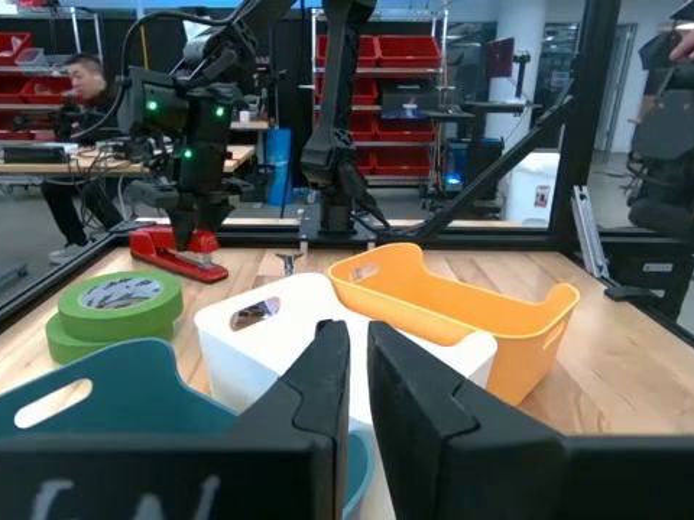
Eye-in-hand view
> Where along the depth axis is the spot at pixel (503, 312), counting from the camera?
The spot at pixel (503, 312) is at a depth of 18.6 inches.
> Roughly how much farther back than the spot at pixel (208, 191) is the spot at pixel (87, 161)?
The depth of the spot at pixel (87, 161) exceeds that of the spot at pixel (208, 191) by 55.7 inches.
> Depth of the spot at pixel (347, 106) from the viewer?
The spot at pixel (347, 106) is at a depth of 28.0 inches.
> Tell me the distance between the camera and the spot at pixel (46, 140).
The camera's distance to the spot at pixel (46, 140) comes out to 97.7 inches.
> For the spot at pixel (339, 356) and the spot at pixel (532, 306), which is farther from the camera?
Looking at the spot at pixel (339, 356) and the spot at pixel (532, 306), the one further back is the spot at pixel (532, 306).
> I'd like to know the distance between the spot at pixel (347, 106) and the spot at pixel (87, 161).
Measured in 3D, the distance from the spot at pixel (347, 106) to the spot at pixel (87, 161) is 68.7 inches.
